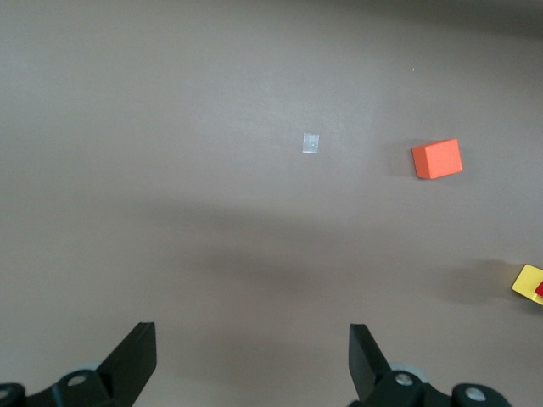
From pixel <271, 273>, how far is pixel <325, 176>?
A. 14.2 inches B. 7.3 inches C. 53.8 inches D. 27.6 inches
B

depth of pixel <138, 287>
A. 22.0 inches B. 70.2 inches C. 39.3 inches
A

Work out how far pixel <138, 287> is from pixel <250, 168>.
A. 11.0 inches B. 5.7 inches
A

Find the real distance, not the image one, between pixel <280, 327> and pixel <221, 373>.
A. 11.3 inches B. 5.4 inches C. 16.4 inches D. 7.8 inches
B

